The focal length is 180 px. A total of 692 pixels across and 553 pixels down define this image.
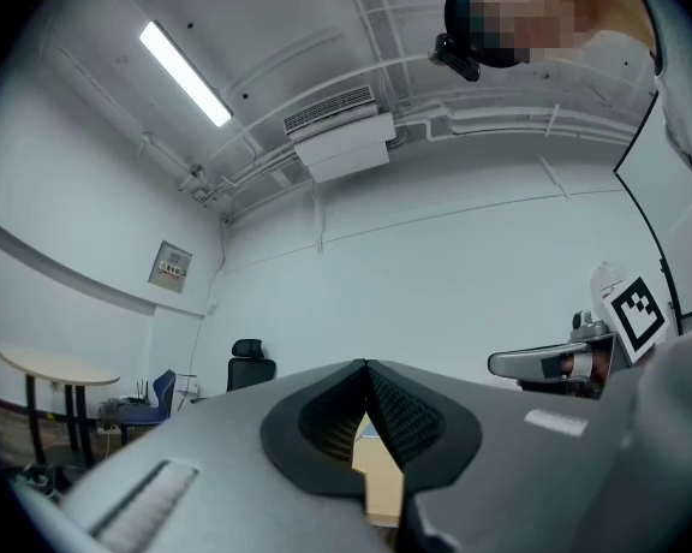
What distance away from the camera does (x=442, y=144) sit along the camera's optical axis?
1.646 m

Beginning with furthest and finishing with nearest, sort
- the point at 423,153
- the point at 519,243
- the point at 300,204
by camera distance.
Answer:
the point at 300,204 > the point at 423,153 > the point at 519,243

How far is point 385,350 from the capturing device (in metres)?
1.228

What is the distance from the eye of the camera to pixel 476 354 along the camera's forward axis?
3.183 feet

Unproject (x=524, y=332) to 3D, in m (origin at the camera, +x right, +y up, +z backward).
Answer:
(1.196, -0.389, -0.869)

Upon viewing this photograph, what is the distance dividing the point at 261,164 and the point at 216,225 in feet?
4.076

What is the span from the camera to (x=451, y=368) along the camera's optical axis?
100.8 cm

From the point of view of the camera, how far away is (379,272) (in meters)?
1.450

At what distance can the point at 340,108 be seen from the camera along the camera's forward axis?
1.178 m

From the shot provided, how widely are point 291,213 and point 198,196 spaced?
1426mm

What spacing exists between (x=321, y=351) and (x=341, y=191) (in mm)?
1674

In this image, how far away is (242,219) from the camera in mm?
2584

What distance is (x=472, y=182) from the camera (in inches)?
53.68

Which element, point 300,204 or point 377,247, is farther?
point 300,204

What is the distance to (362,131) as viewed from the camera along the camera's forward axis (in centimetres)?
133.7

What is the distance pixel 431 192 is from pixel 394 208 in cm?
39.1

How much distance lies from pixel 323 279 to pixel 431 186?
1.363 m

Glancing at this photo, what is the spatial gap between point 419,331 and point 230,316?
2100 mm

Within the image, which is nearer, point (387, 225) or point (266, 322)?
point (387, 225)

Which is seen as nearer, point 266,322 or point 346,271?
point 346,271

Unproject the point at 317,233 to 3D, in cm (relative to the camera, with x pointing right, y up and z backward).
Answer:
(-29.3, 43.8, -183.0)

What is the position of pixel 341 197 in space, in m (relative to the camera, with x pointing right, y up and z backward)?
(-0.055, 0.876, -1.917)

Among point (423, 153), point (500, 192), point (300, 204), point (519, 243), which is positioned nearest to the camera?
point (519, 243)
